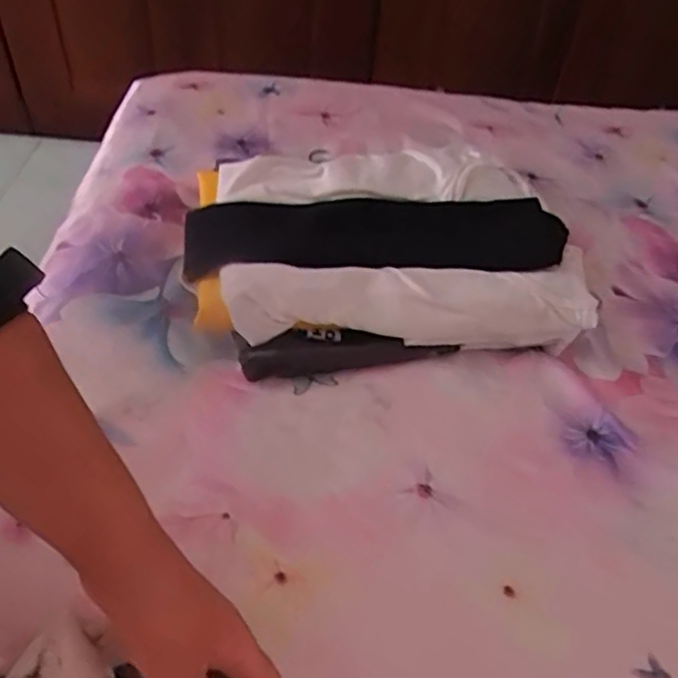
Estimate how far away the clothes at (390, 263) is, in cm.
62.8
